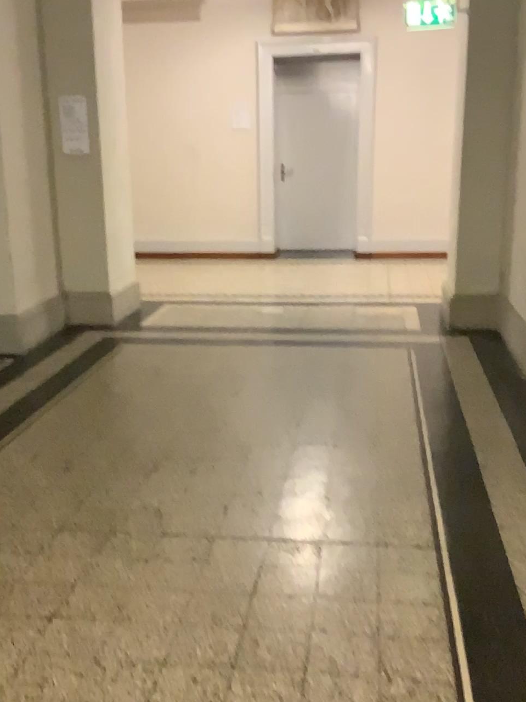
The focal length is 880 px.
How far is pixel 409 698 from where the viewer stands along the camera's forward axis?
7.55ft

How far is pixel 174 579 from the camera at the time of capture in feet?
9.61

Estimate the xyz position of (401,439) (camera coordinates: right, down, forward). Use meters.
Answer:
(0.67, 0.43, 4.26)

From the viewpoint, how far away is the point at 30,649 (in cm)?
253

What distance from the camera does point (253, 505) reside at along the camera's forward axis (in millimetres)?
3529

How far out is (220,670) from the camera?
7.99ft

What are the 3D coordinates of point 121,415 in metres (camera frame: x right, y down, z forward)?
(-0.76, 0.35, 4.71)

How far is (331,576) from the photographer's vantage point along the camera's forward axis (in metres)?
2.96

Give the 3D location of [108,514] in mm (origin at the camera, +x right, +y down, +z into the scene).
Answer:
(-609, 646, 3456)

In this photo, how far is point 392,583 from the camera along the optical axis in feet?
9.52

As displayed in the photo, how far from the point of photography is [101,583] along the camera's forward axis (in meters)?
2.91

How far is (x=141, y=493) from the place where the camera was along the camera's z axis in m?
3.66
